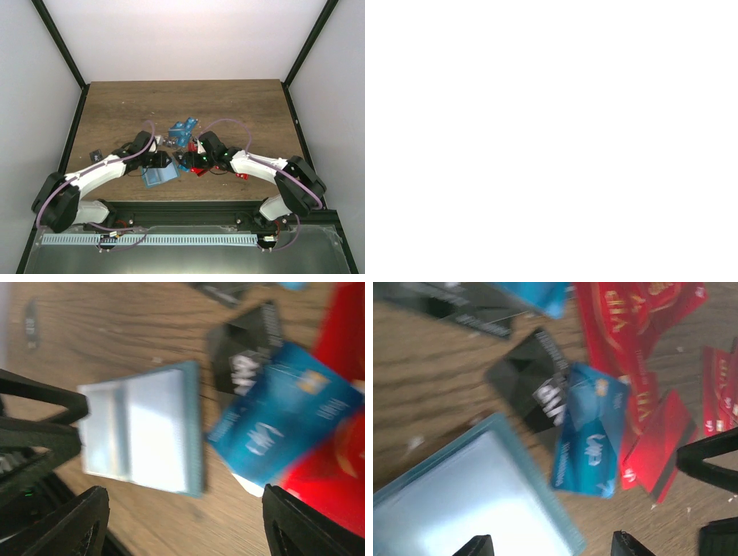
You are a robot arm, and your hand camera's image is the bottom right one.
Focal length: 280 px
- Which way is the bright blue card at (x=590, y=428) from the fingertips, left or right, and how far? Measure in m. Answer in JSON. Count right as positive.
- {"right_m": 0.026}
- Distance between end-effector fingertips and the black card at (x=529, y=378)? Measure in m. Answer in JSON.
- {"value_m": 0.109}
